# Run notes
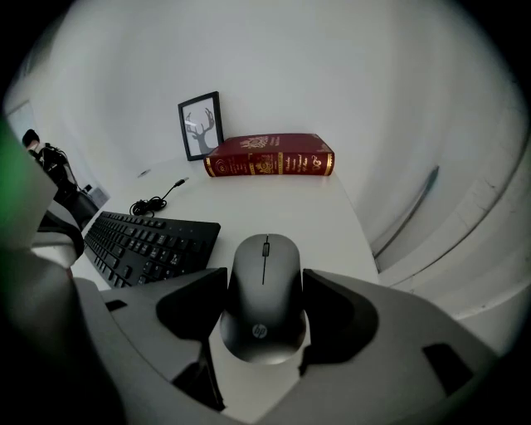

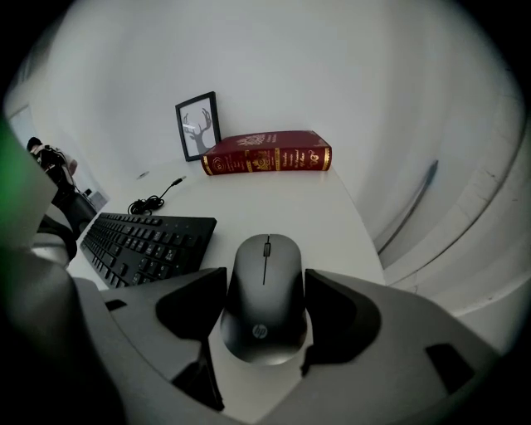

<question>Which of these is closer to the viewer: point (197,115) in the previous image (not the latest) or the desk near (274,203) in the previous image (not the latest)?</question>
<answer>desk near (274,203) in the previous image (not the latest)</answer>
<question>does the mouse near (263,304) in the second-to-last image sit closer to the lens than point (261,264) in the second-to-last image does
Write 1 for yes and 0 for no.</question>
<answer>1</answer>
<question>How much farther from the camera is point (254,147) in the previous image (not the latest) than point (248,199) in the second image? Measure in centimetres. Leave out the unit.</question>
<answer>5.9</answer>
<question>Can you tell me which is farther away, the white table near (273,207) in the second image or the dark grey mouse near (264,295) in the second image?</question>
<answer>white table</answer>
